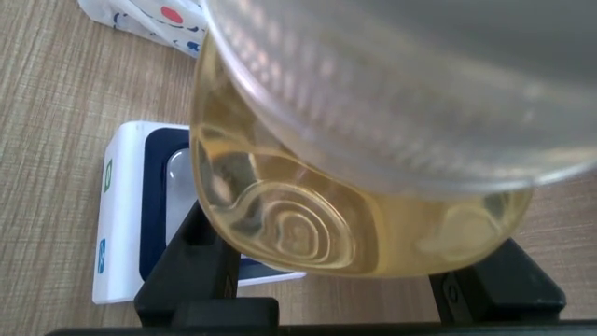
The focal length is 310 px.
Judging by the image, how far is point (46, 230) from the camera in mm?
173

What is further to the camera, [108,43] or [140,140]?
[108,43]

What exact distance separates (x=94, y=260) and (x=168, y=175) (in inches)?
2.93

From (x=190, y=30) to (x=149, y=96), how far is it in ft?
0.203

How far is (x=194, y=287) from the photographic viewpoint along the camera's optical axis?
0.068 meters

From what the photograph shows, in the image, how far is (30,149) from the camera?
0.590 feet

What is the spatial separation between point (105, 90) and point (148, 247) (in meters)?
0.132

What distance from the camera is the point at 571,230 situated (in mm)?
299

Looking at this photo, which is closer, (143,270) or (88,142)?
(143,270)

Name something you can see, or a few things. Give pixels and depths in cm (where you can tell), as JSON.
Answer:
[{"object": "bottle", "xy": [354, 187]}, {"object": "scanner", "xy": [140, 224], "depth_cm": 15.1}]

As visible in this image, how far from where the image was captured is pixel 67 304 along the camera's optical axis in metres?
0.168

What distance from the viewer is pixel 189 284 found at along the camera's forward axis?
6.8 cm

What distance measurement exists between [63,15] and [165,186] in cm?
15.9

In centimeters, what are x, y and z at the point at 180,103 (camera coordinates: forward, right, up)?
(24.7, -9.5, 5.2)

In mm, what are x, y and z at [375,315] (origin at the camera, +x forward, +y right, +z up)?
(297, 75, -145)

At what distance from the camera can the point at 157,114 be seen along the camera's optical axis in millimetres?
233

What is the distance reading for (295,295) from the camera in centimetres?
25.3
